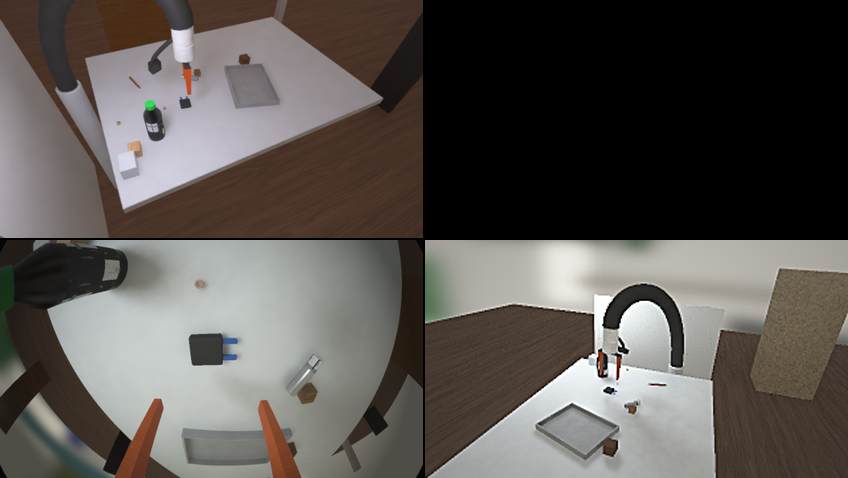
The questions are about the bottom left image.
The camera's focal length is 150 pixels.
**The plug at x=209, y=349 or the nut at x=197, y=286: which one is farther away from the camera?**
The plug.

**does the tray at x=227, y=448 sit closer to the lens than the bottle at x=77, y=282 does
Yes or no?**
No.

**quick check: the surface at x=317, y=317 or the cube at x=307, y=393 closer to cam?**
The surface at x=317, y=317.

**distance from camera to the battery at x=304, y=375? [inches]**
7.2 in.

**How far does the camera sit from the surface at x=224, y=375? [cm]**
20.7 cm.

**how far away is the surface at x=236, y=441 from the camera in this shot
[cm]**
29.6 cm.

